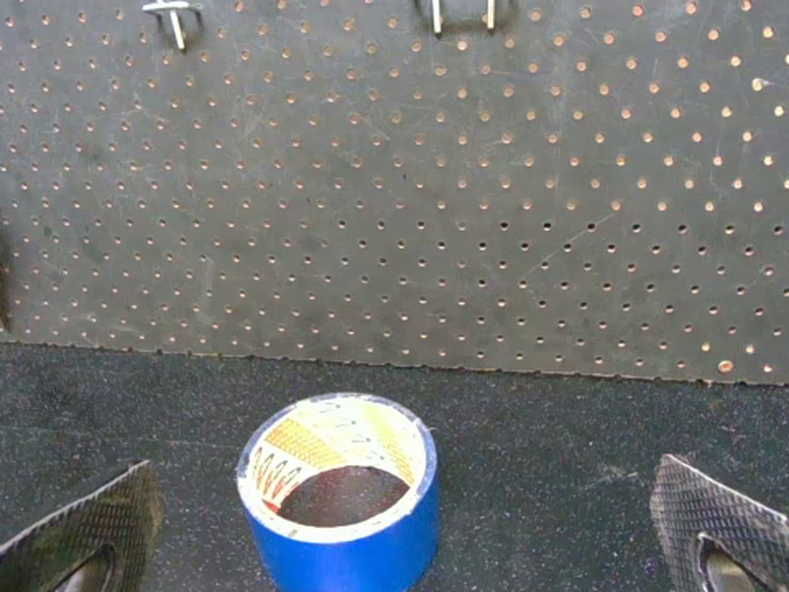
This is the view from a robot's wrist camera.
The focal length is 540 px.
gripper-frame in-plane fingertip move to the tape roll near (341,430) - left: 0.04 metres; down: 0.12 metres
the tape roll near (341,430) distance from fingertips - 0.19 metres
